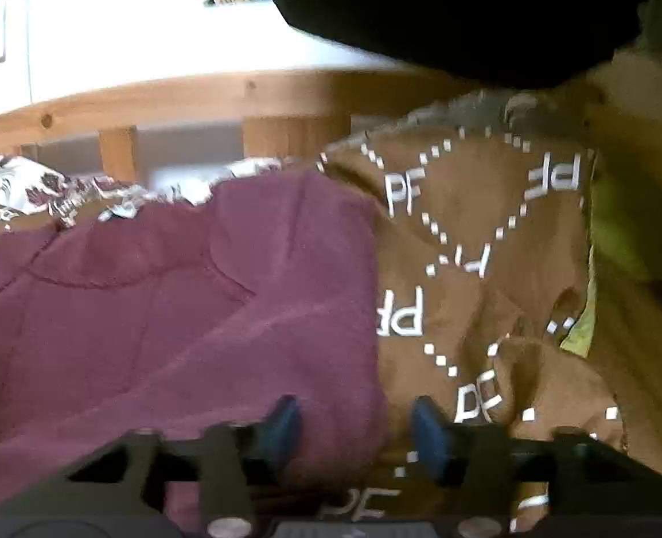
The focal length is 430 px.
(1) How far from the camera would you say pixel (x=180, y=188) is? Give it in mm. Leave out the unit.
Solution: 440
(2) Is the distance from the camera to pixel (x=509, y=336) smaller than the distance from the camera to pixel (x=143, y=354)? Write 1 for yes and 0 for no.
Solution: 1
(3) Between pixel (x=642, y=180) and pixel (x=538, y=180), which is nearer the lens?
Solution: pixel (x=538, y=180)
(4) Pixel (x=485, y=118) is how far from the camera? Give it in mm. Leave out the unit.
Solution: 309
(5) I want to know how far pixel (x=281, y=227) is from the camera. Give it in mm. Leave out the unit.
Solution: 283
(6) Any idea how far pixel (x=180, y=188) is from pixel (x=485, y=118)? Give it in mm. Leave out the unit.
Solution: 316
